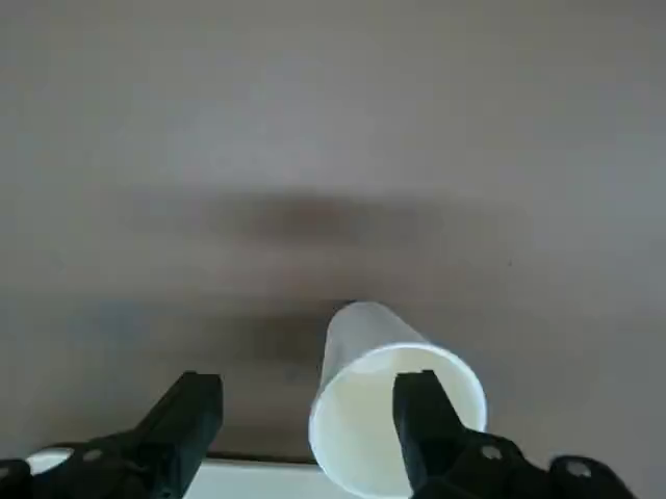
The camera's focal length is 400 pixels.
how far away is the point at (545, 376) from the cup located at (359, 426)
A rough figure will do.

~17 cm.

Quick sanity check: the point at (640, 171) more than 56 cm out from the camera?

No.

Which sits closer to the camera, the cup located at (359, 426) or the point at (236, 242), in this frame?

The cup located at (359, 426).

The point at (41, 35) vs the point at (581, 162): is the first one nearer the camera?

Yes.

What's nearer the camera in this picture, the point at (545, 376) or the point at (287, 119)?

The point at (287, 119).

